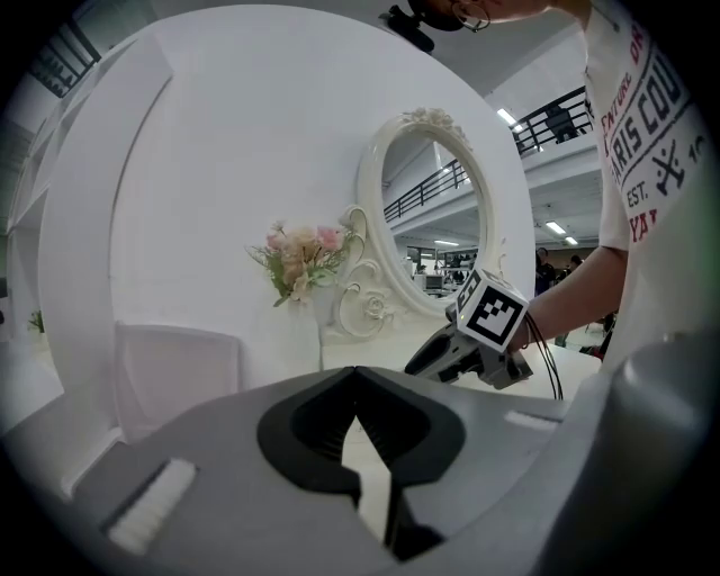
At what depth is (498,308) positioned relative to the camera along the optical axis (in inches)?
6.06

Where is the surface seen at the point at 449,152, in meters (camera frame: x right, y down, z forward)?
(0.347, -0.504, 0.496)

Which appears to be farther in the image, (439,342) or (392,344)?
(392,344)

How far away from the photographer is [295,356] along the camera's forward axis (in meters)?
0.39

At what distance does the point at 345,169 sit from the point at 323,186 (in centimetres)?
8.0

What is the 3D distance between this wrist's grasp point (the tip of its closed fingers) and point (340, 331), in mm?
292

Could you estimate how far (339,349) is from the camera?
1.243ft

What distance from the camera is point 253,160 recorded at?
1.091 ft

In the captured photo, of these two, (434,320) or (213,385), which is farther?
(434,320)

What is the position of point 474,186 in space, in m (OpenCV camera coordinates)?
(0.459, -0.393, 0.534)

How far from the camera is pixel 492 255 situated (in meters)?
0.52

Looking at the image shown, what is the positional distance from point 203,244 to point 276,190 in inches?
8.66

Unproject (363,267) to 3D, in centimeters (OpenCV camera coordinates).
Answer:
(1.5, -4.4, 39.2)

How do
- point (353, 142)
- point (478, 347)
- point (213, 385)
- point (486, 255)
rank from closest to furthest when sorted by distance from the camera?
point (478, 347) < point (213, 385) < point (353, 142) < point (486, 255)

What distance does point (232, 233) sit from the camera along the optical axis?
0.34 m

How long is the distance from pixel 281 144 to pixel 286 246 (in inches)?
12.94

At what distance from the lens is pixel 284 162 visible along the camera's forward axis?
355 mm

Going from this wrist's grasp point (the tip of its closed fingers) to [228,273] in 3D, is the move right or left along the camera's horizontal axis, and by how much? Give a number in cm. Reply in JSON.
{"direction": "left", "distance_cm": 30.7}

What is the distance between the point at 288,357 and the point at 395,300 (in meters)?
0.30

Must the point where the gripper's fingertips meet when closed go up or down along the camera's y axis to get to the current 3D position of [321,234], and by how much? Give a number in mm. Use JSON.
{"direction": "up", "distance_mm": 130}

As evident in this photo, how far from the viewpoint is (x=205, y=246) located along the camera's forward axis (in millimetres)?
319

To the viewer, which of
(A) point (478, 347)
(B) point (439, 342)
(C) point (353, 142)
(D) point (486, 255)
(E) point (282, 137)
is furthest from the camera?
(D) point (486, 255)

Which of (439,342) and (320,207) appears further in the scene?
(320,207)

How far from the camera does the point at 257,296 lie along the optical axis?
0.36m

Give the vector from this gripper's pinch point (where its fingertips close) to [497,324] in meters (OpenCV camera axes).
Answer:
(0.147, -0.011, 0.044)

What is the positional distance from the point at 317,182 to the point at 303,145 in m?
0.12

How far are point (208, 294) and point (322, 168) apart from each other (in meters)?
0.42
